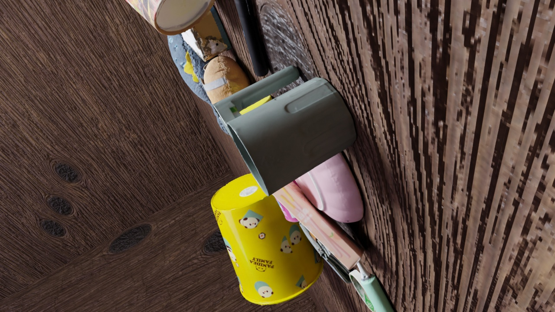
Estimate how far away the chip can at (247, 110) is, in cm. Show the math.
Edge pixels: (263, 97), (289, 221)
Real size across the view ≈ 21.0 cm
Size in the image = √((289 − 263)² + (221 − 97)²) = 127 px
Focal length ≈ 400 px
Depth = focal length × real size ÷ size in the image = 400 × 21.0 ÷ 127 = 66.1 cm
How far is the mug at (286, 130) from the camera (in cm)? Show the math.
Edge pixels: (239, 151), (341, 95)
Real size across the view ≈ 11.9 cm
Size in the image = √((341 − 239)² + (151 − 95)²) = 116 px
Depth = focal length × real size ÷ size in the image = 400 × 11.9 ÷ 116 = 41.0 cm
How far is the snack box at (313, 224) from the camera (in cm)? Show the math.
Edge pixels: (281, 188), (358, 262)
Real size across the view ≈ 15.5 cm
Size in the image = √((358 − 281)² + (262 − 188)²) = 107 px
Depth = focal length × real size ÷ size in the image = 400 × 15.5 ÷ 107 = 57.9 cm
